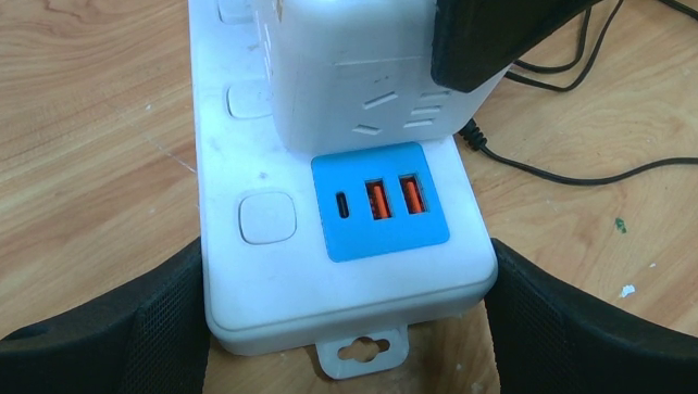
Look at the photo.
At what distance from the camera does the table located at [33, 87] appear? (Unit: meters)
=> Estimated at 0.181 meters.
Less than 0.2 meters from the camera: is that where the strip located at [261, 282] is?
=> Yes
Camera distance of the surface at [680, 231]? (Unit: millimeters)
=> Its depth is about 171 millimeters.
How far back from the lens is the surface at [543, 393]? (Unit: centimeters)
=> It's roughly 10.2 centimeters from the lens.
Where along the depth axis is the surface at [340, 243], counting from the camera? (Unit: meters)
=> The depth is 0.124 meters.
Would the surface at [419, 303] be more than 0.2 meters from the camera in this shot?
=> No
